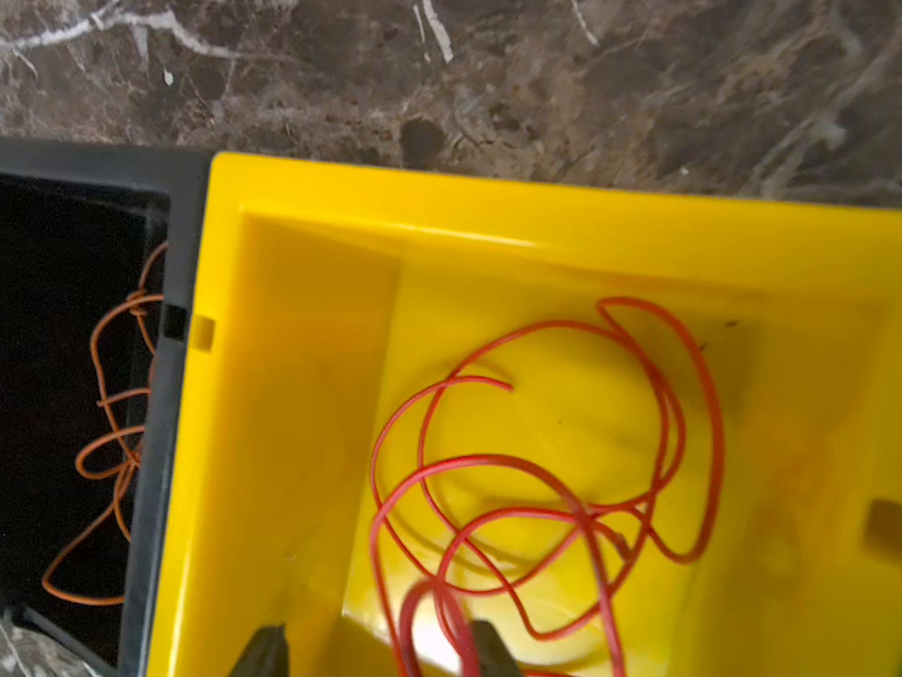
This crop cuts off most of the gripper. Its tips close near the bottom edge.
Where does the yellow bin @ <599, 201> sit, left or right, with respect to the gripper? right
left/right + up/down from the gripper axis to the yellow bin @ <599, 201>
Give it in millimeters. right: 33 mm, then up: 72 mm
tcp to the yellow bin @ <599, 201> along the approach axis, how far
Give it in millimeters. 14 mm
